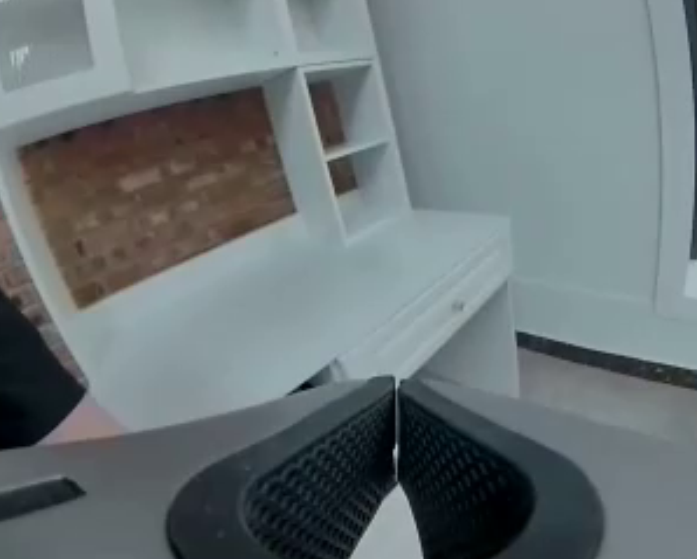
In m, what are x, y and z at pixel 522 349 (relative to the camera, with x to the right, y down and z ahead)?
(0.708, 0.314, 1.379)

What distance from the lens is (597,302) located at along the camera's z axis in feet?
3.47

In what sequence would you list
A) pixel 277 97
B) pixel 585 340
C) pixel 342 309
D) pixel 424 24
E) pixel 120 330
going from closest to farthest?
pixel 342 309 < pixel 120 330 < pixel 277 97 < pixel 424 24 < pixel 585 340

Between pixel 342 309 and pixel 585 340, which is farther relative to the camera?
pixel 585 340

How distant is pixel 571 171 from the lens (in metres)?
0.91

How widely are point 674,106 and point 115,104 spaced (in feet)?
4.34

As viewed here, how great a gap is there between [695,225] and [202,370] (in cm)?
145.1

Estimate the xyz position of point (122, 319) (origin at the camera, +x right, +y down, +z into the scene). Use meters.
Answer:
(-0.560, 0.116, 0.844)

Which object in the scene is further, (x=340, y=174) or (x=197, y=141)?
(x=340, y=174)

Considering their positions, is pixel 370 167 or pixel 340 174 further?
pixel 340 174

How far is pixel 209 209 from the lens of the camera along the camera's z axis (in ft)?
3.37

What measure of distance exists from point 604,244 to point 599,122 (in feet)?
1.29

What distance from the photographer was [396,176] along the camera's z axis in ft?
3.49

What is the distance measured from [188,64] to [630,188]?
4.217 feet

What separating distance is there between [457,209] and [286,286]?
810 mm

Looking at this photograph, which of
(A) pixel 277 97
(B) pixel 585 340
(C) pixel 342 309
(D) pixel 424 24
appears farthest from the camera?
(B) pixel 585 340

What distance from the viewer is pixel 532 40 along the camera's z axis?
0.79m

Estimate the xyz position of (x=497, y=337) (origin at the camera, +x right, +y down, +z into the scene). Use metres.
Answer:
(0.455, 0.195, 1.059)

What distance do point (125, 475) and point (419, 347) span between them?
0.67 meters

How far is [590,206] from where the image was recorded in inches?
36.49

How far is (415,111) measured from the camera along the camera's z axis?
1236mm

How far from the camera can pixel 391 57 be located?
118.3 centimetres

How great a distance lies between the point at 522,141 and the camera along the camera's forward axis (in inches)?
38.78
